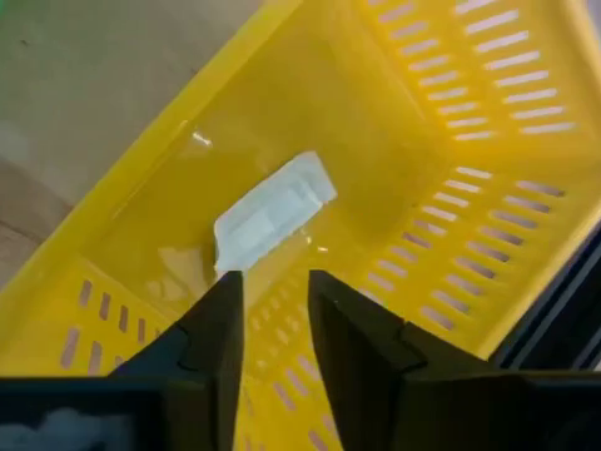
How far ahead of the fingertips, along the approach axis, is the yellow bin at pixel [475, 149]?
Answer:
Approximately 0.061 m.
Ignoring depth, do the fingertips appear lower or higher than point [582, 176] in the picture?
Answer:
Lower.
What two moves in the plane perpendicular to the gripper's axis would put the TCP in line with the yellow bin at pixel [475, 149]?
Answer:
0.077 m right, 0.028 m up.
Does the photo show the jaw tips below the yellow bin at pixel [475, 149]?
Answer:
Yes.
